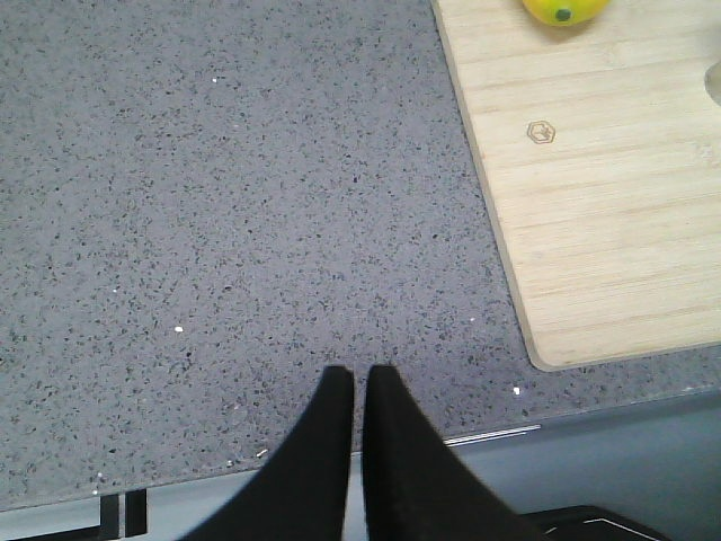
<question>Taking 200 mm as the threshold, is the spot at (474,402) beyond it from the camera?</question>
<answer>Yep.</answer>
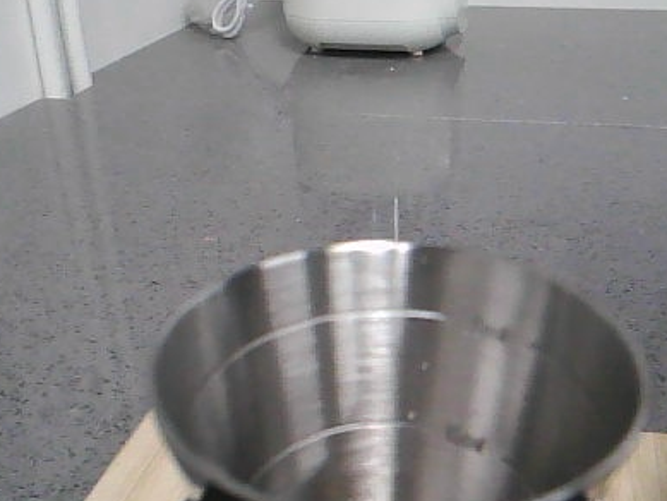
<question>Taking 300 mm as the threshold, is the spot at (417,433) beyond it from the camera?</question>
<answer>Nope.</answer>
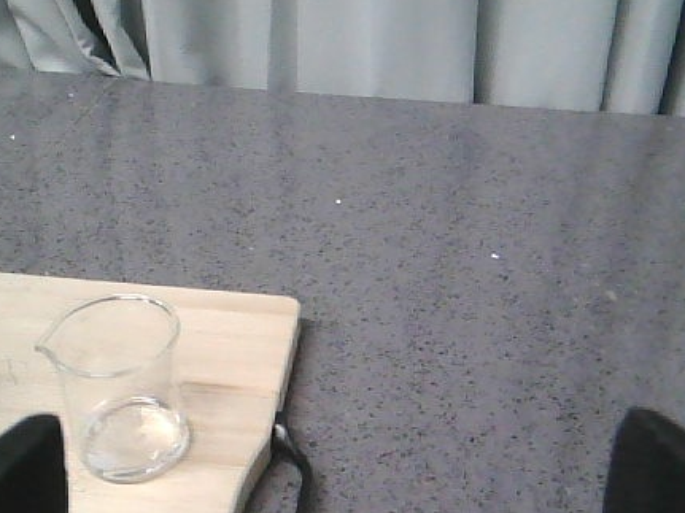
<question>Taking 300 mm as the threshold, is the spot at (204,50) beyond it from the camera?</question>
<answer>Yep.</answer>
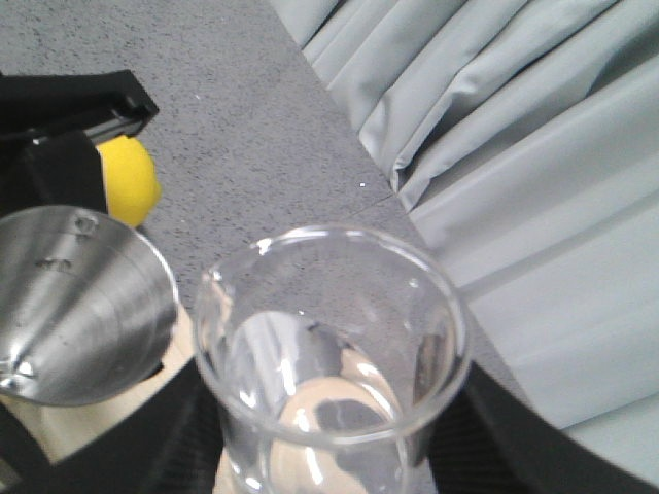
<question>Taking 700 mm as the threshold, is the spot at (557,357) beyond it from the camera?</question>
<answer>Nope.</answer>
